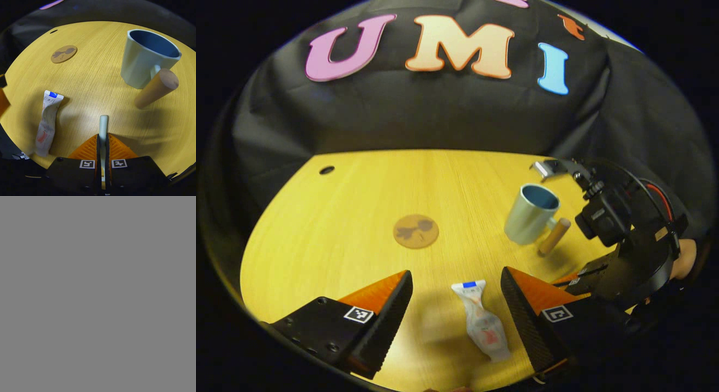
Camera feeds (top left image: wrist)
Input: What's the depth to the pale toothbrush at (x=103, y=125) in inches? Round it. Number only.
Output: 6
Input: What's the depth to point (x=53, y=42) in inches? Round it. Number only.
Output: 10
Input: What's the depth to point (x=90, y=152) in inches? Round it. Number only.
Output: 3
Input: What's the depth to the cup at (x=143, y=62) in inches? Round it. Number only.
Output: 3
